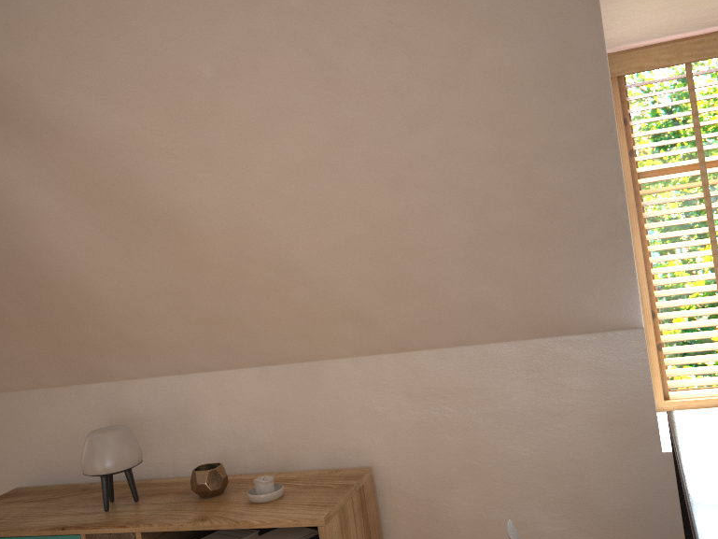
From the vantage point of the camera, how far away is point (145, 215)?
107 inches

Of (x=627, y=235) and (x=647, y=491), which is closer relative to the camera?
(x=627, y=235)

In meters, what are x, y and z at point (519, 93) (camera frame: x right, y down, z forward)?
(0.42, -0.46, 2.17)

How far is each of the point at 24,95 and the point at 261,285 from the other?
106 centimetres

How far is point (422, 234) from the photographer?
106 inches

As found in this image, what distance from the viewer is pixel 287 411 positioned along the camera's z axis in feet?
11.5

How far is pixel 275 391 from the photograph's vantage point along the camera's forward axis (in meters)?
3.51

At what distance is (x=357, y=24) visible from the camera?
6.66 feet

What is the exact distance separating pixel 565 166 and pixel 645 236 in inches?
55.5

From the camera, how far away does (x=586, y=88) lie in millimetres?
2138

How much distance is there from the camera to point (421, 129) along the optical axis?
2.30 m

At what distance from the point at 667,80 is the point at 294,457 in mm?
2219

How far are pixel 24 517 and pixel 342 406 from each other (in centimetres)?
136

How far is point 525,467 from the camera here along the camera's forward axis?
3.21 m

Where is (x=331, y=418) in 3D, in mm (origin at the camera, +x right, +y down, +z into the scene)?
(-112, 617, 3439)

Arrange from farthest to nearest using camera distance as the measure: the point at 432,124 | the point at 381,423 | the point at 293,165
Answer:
the point at 381,423 → the point at 293,165 → the point at 432,124

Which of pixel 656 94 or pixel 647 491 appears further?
pixel 656 94

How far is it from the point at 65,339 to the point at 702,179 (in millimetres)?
2738

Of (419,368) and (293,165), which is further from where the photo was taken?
(419,368)

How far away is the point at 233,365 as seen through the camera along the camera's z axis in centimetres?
353

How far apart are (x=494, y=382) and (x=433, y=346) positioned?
0.89ft

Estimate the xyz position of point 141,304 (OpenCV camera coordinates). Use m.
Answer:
(-0.84, 0.13, 3.18)

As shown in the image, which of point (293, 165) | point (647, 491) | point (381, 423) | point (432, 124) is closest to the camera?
point (432, 124)
